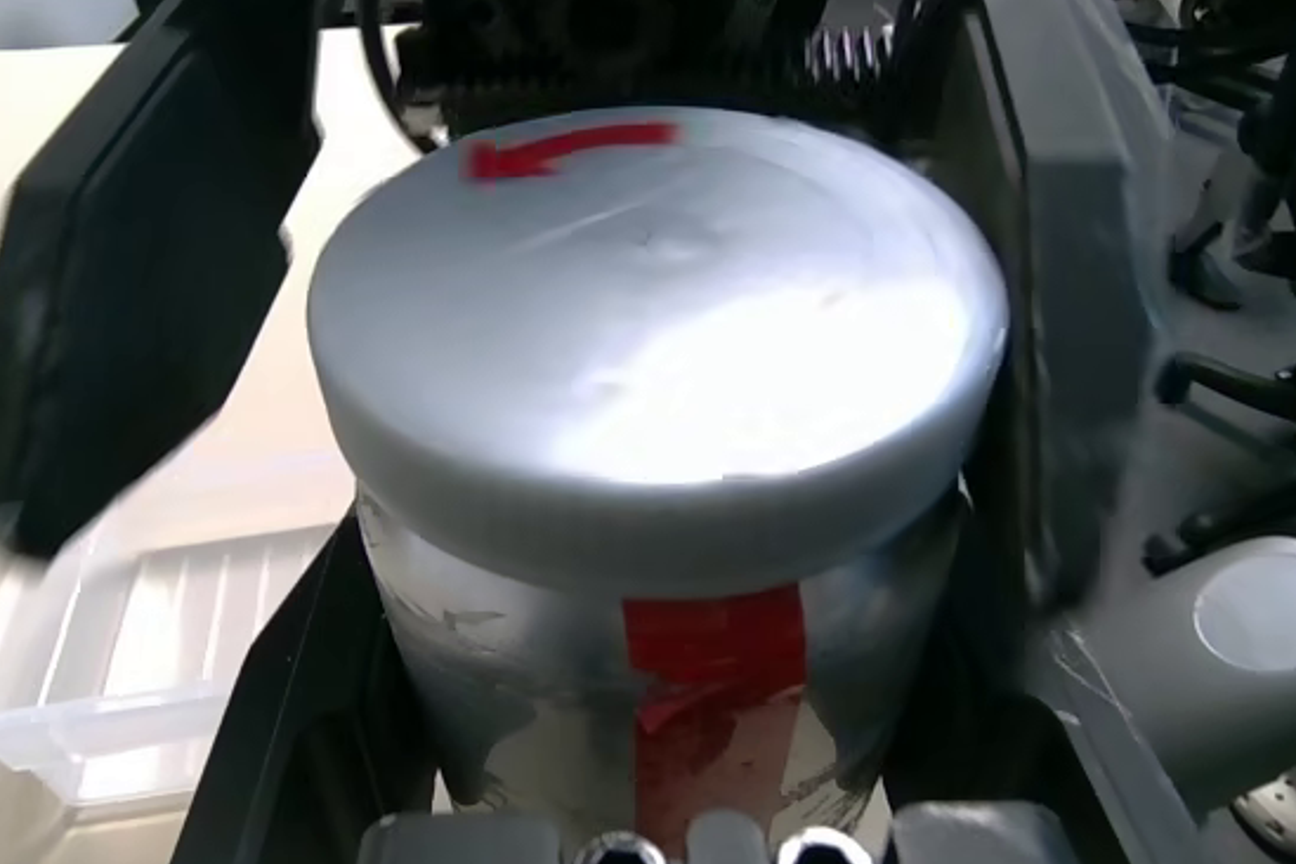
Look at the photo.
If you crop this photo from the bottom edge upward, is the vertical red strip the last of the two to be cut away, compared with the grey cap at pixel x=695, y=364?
no
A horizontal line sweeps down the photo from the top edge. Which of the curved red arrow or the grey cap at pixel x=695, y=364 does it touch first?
the curved red arrow
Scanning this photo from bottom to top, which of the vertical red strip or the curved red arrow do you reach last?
the curved red arrow
